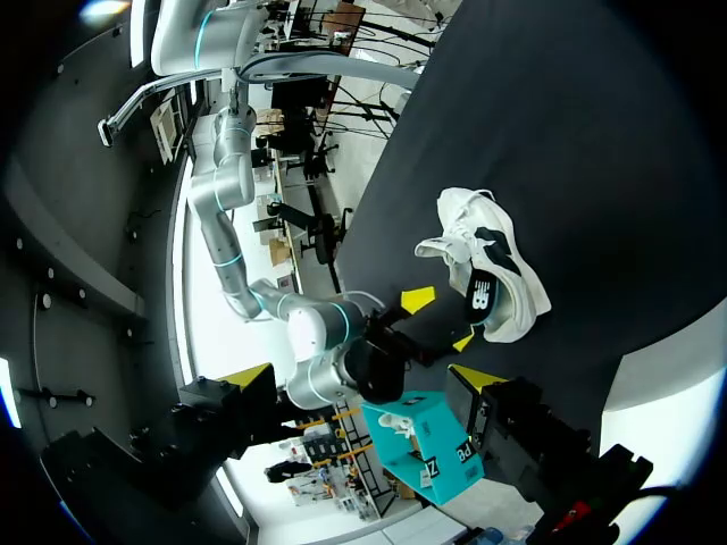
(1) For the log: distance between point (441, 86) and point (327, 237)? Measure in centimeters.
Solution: 228.6 cm
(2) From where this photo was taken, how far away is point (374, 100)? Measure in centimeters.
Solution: 192.3 cm
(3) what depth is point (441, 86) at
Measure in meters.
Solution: 0.368 m
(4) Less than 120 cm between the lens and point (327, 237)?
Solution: no
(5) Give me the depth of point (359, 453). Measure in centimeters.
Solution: 227.9 cm
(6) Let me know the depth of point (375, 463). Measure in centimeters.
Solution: 280.9 cm
